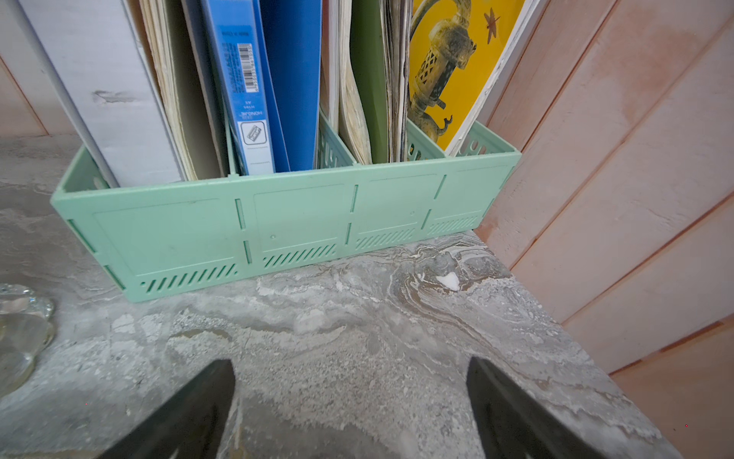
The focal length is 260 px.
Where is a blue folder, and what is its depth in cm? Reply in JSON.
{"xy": [254, 79], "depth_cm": 13.7}
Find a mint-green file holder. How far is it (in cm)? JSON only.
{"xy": [278, 222], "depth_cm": 18.2}
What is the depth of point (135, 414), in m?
0.15
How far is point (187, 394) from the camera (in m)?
0.07
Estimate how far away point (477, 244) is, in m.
0.29
